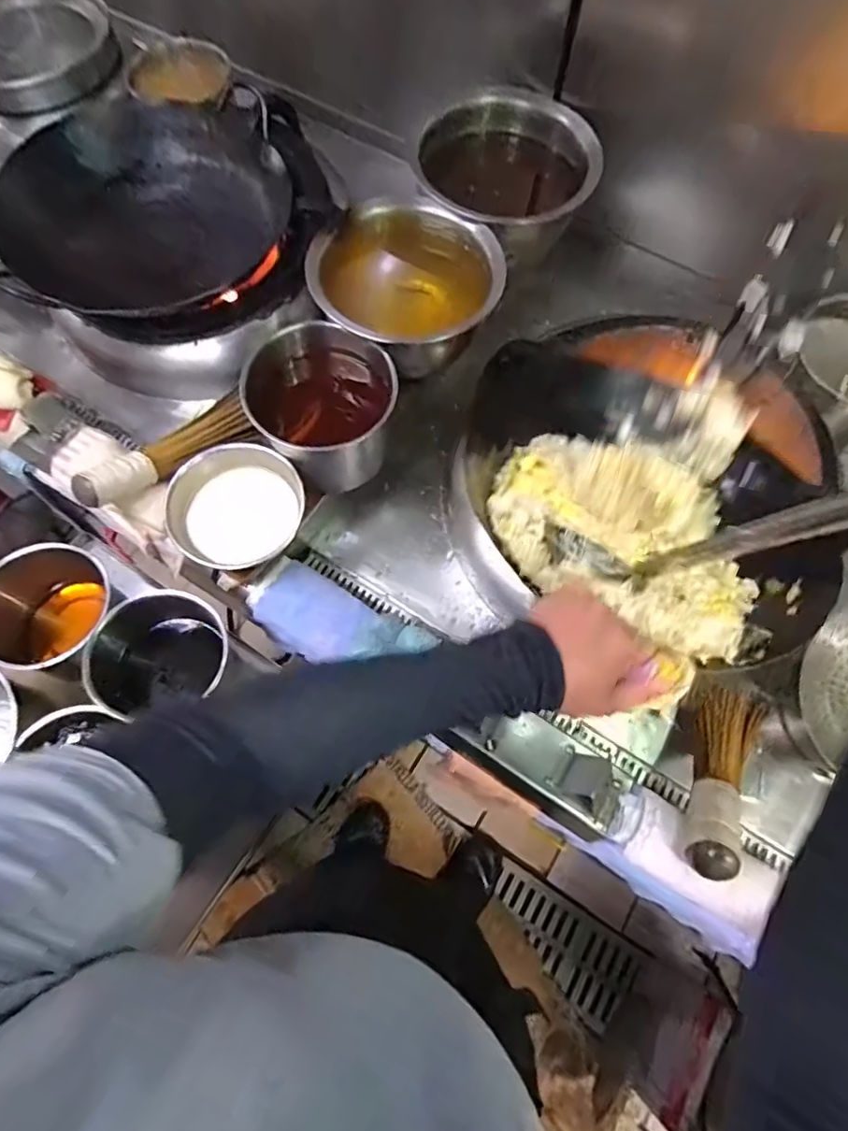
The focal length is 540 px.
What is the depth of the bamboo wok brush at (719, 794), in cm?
63.3
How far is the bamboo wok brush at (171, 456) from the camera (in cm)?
76.6
